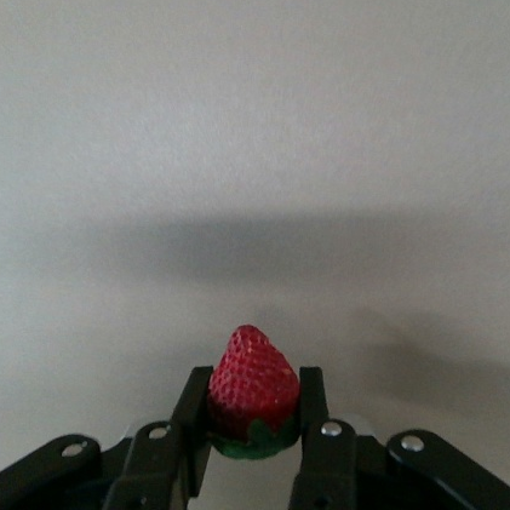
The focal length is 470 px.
Query: What's the grasp width for the small strawberry?
Options: 1 inch | 2 inches
Result: 1 inch
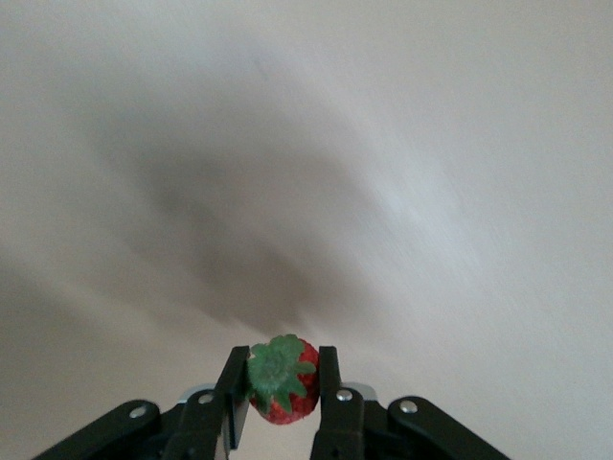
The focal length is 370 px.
Query: What's the grasp width for the strawberry?
Options: 2 inches | 1 inch | 3 inches | 6 inches
Result: 1 inch
